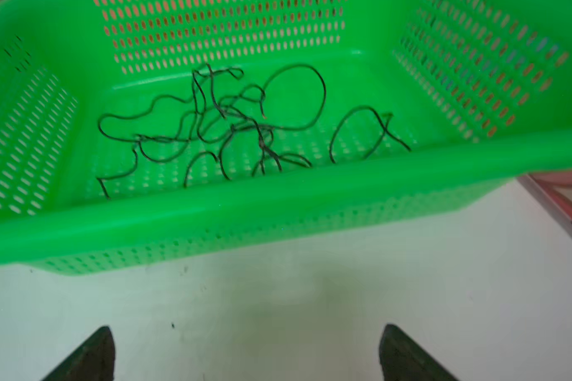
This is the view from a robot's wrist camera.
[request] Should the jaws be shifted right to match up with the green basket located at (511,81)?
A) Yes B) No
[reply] A
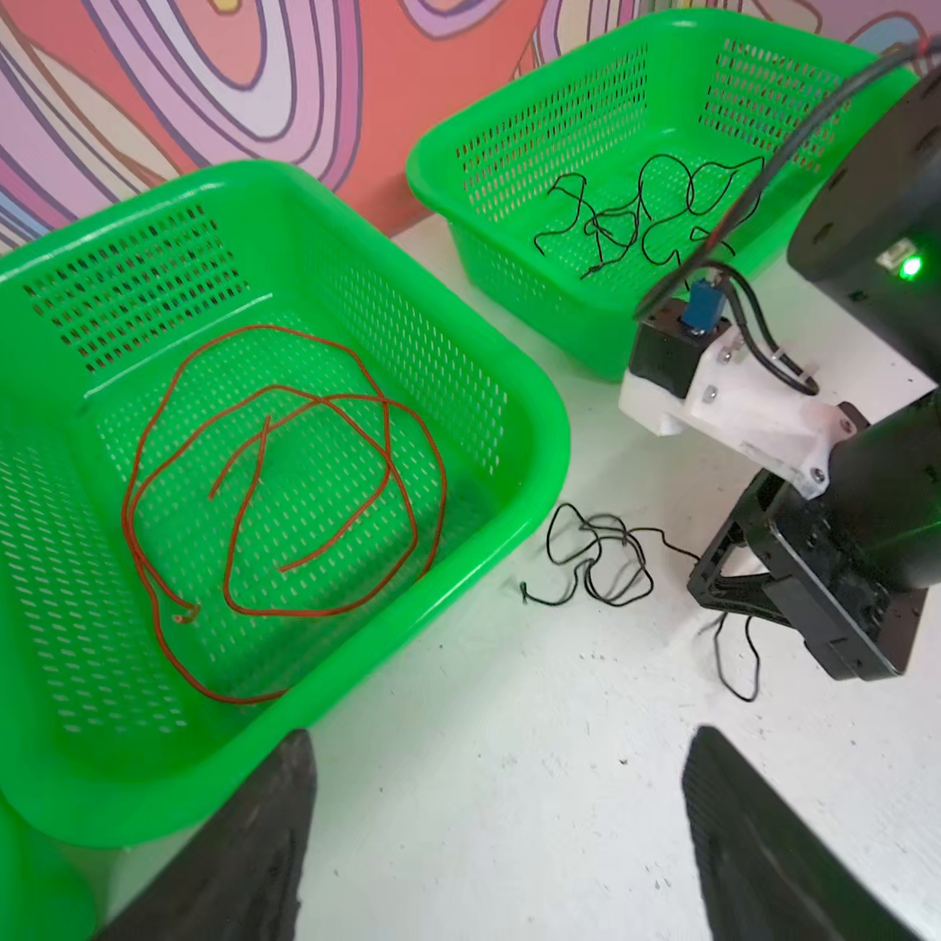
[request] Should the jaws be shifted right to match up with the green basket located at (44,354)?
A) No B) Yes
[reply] A
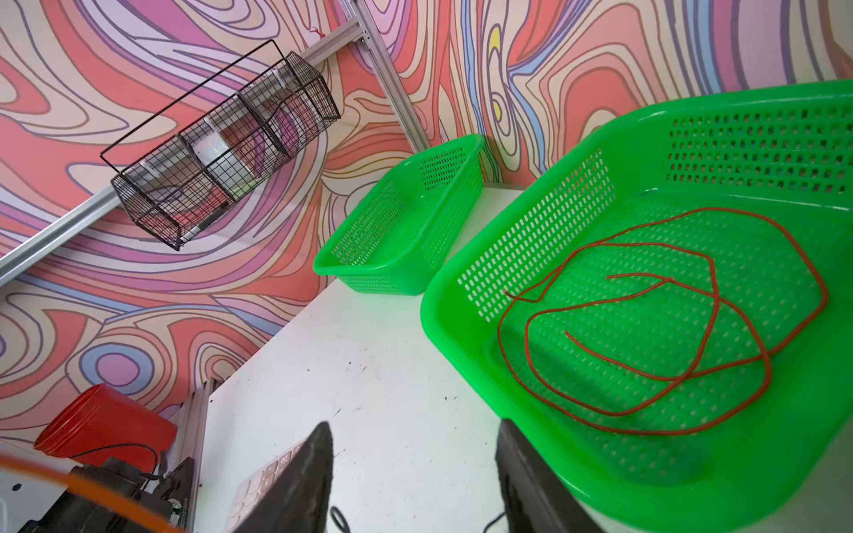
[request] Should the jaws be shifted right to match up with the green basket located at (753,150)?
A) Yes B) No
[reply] A
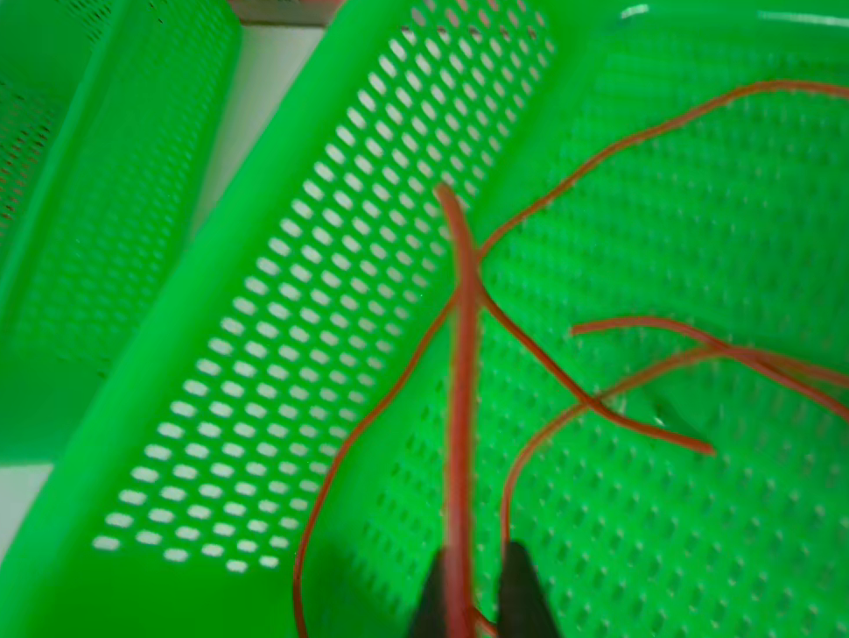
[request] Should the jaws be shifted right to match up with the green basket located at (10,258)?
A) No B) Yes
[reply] A
